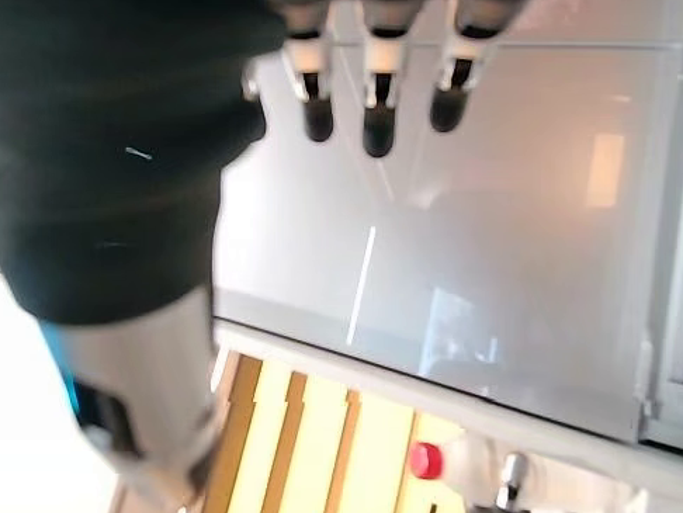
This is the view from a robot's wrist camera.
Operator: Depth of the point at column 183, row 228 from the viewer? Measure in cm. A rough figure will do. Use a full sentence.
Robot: Looking through the camera, the point at column 183, row 228 is about 7 centimetres away.
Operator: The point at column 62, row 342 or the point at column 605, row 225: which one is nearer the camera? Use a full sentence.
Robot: In this photo, of the point at column 62, row 342 and the point at column 605, row 225, the one closer to the camera is the point at column 62, row 342.
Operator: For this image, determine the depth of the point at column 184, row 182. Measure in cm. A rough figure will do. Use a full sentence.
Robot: From the lens, the point at column 184, row 182 is about 7 centimetres away.
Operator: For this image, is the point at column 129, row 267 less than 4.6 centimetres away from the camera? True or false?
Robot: False.
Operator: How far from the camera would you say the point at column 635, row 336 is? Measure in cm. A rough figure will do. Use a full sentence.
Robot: The point at column 635, row 336 lies at roughly 46 centimetres from the camera.
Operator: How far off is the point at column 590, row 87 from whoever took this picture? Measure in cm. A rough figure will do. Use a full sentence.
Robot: The distance between the lens and the point at column 590, row 87 is 51 centimetres.
